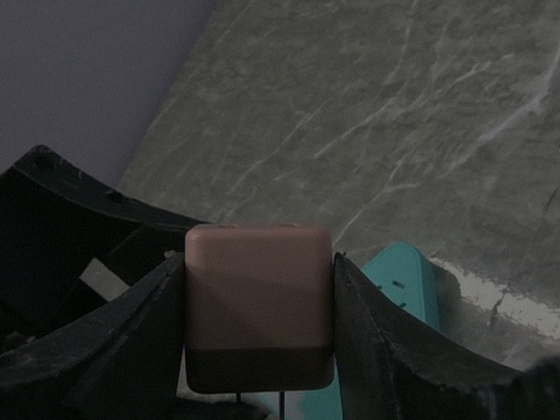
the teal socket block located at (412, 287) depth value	29.2 cm
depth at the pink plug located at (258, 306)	13.3 cm
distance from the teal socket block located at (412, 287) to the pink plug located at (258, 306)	18.0 cm
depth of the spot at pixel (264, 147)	48.5 cm
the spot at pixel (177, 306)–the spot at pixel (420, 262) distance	19.7 cm
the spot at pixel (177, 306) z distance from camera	13.1 cm
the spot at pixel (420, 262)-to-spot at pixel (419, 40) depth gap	10.9 cm
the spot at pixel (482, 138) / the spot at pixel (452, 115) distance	3.2 cm
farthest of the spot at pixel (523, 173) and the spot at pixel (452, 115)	The spot at pixel (452, 115)
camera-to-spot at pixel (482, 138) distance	33.5 cm
